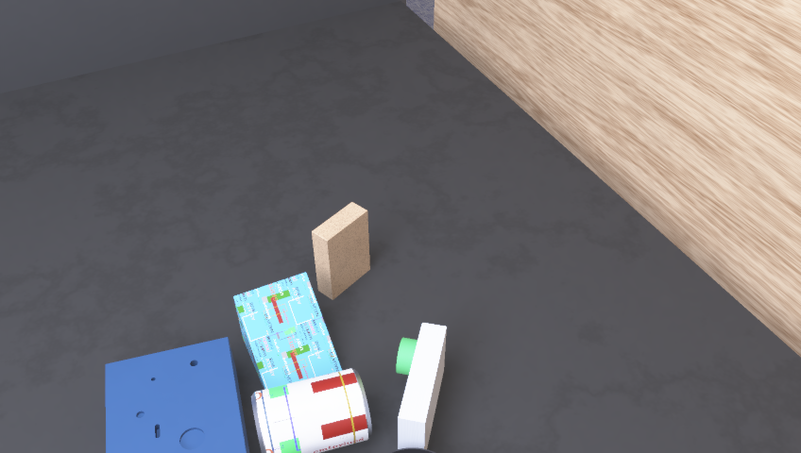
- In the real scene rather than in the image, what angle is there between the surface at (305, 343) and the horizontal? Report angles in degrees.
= 35
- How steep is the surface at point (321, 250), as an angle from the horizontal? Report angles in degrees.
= 90
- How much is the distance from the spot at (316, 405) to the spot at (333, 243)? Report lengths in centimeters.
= 20.9
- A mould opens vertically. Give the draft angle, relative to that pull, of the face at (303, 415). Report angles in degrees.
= 60
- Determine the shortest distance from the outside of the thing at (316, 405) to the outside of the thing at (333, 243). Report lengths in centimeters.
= 14.3
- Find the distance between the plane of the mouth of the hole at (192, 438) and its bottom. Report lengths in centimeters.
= 0.3
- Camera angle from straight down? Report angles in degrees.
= 47
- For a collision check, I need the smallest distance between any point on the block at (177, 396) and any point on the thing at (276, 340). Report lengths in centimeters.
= 2.0
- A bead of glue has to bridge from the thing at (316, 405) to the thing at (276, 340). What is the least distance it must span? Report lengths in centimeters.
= 1.9
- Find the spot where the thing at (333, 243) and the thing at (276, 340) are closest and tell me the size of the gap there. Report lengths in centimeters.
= 3.4
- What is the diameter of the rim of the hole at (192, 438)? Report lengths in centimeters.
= 2.4
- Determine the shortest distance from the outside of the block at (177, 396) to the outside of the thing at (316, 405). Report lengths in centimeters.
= 1.3
